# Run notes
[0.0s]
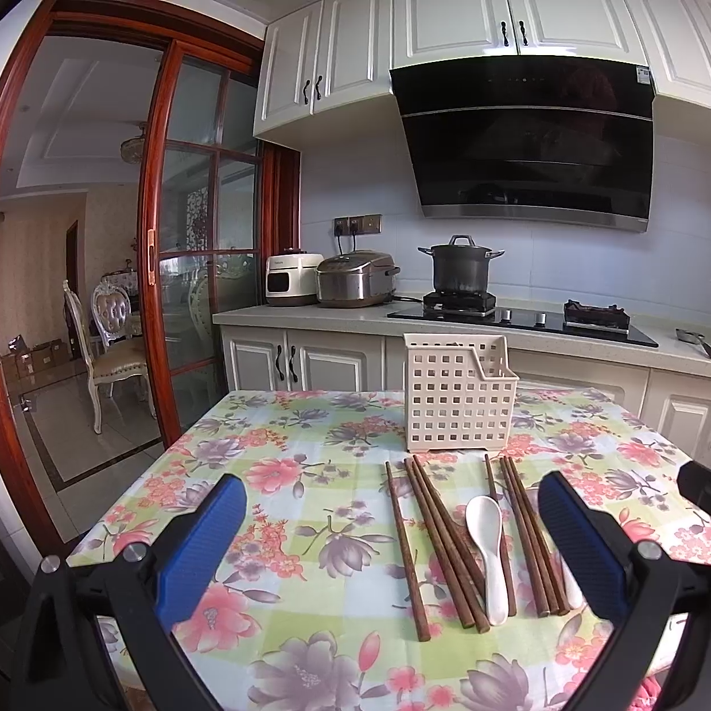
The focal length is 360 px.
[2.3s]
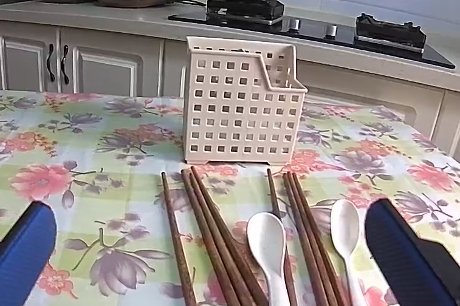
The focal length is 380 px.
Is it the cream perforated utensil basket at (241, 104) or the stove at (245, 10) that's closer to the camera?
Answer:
cream perforated utensil basket
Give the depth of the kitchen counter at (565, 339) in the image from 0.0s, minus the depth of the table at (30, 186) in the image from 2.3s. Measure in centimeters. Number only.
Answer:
40.9
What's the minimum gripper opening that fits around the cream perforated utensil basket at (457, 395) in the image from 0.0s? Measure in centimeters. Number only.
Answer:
14.7
